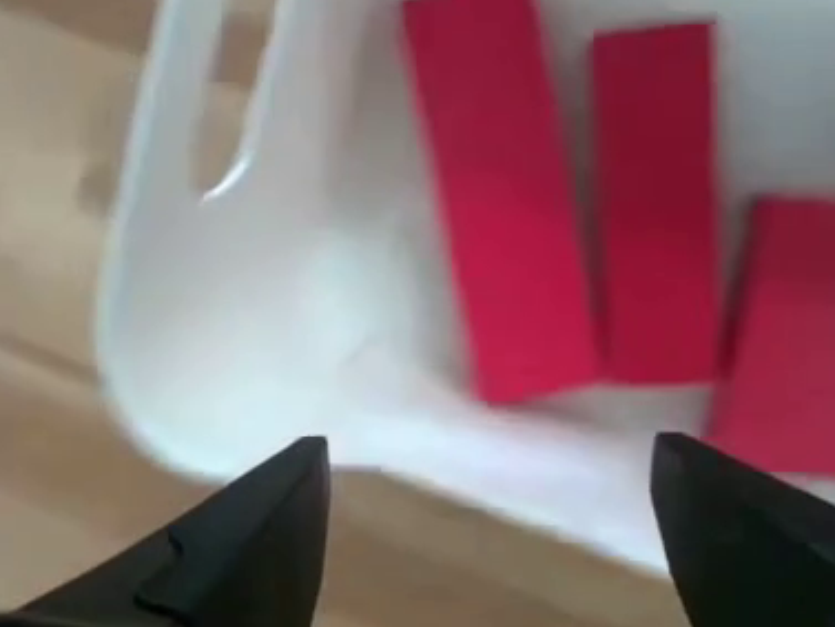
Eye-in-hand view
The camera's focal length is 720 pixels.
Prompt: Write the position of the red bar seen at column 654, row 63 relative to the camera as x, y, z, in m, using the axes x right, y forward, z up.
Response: 0.047, 0.149, 0.057

